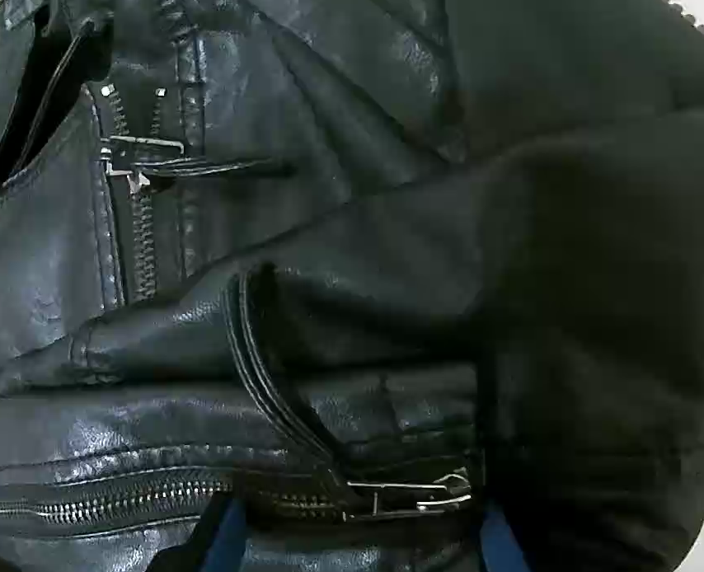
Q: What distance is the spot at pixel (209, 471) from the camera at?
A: 9.6 cm or so.
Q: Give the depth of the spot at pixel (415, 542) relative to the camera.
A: That's 8.9 cm.
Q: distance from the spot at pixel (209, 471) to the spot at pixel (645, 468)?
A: roughly 9.1 cm
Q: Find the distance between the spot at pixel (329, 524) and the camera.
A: 9.3 cm.
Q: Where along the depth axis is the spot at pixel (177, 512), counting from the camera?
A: About 9.7 cm.
